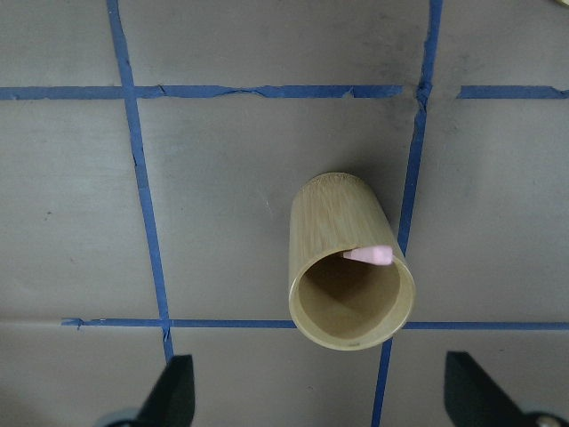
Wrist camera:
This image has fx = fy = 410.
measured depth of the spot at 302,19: 30 centimeters
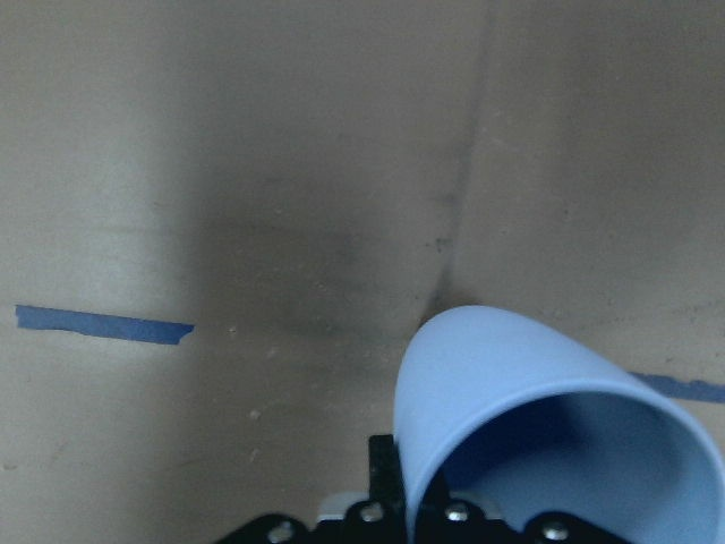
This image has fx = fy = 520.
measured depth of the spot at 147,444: 24 centimeters
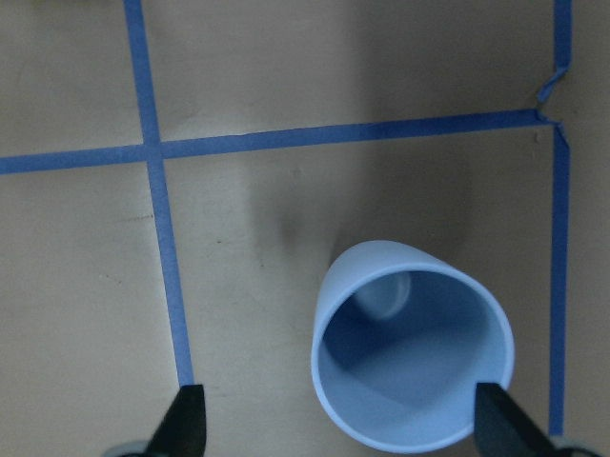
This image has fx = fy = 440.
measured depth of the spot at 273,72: 25 centimeters
